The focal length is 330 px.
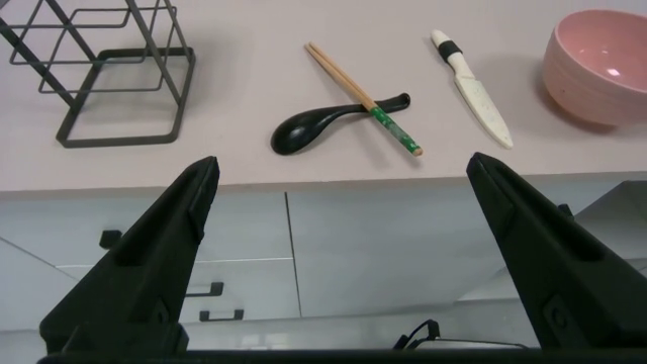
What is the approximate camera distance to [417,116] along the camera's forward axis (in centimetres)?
36.7

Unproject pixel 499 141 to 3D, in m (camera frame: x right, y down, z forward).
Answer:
(0.190, -0.046, 0.344)

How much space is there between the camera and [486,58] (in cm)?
43.7

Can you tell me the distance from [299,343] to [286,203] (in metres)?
0.71

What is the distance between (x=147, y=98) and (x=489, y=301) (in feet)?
3.49

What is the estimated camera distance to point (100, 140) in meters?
0.34

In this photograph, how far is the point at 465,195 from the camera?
373 millimetres

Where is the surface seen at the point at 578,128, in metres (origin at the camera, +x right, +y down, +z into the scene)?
(0.289, -0.062, 0.362)

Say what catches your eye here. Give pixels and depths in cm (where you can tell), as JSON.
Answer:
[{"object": "dark wire rack", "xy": [119, 137]}, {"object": "chopsticks", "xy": [361, 95], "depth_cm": 35.4}, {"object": "black spoon", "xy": [302, 129], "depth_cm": 32.0}]

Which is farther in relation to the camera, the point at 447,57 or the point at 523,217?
the point at 447,57

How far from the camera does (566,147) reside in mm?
345

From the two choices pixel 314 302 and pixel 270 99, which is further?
pixel 314 302

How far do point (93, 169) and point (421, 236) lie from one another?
403 mm

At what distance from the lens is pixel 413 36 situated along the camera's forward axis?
46.3 cm

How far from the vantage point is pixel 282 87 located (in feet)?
1.29

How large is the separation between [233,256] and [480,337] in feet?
2.72

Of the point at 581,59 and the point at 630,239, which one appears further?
the point at 630,239

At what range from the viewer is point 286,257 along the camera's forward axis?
508 millimetres
